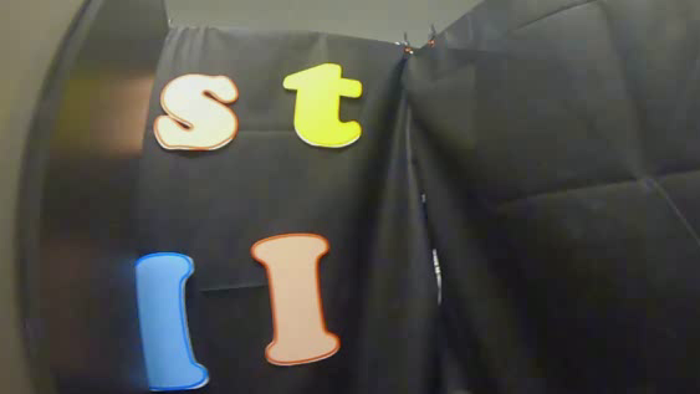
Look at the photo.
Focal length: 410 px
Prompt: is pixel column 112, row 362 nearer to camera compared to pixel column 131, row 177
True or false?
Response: True

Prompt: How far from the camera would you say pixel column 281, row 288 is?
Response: 828 mm

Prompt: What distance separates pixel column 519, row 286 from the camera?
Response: 631 mm

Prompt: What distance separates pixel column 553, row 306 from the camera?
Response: 543 mm

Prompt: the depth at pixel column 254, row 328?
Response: 783 mm

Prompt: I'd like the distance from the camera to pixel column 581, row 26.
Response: 531 mm

